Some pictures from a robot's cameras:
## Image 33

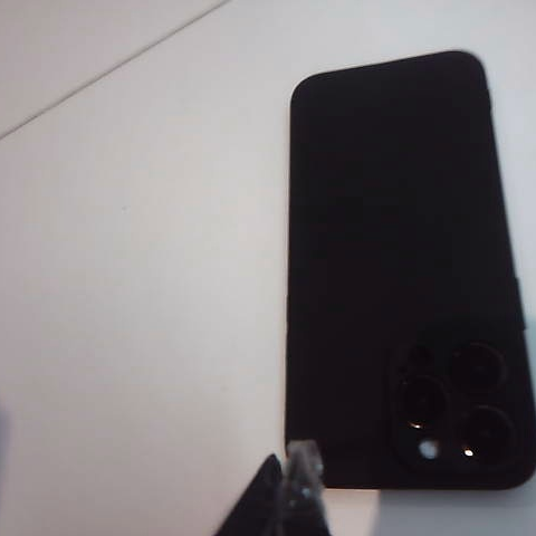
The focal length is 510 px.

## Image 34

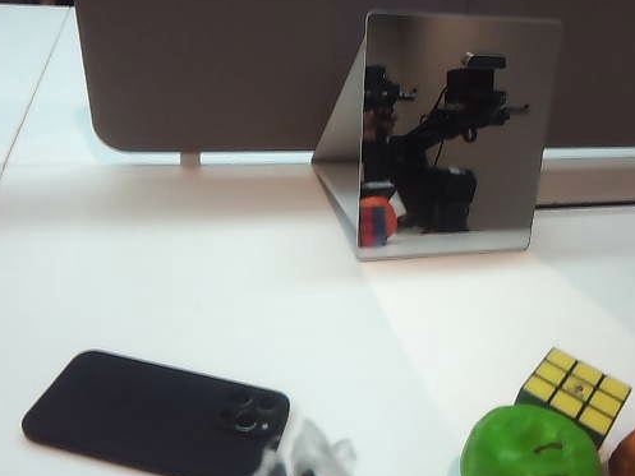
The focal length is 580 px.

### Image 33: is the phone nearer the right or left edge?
Right

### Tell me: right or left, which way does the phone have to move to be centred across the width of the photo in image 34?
Right

